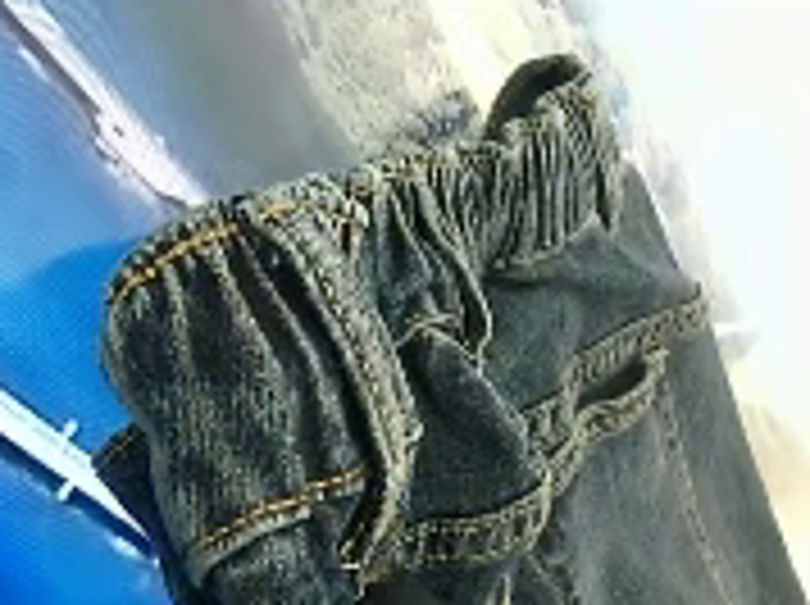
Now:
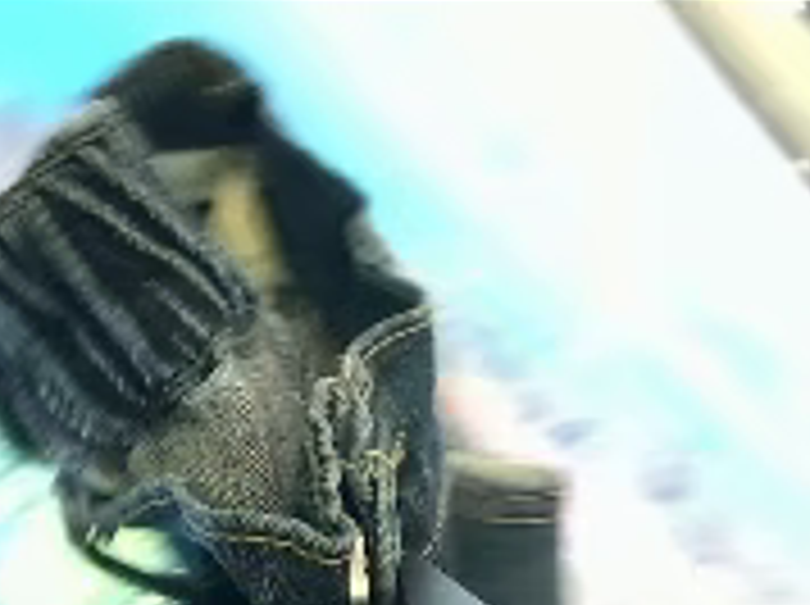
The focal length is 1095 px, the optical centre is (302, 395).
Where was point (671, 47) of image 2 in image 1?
out of view
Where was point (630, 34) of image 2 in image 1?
out of view
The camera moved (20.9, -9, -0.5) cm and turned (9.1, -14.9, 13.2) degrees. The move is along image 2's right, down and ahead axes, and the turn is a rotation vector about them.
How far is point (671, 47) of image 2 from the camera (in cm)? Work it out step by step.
Same point in image 1: out of view, so can't triangulate
Depth ≈ 65.9 cm
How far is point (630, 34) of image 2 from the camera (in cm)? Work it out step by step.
Same point in image 1: out of view, so can't triangulate
Depth ≈ 64.0 cm
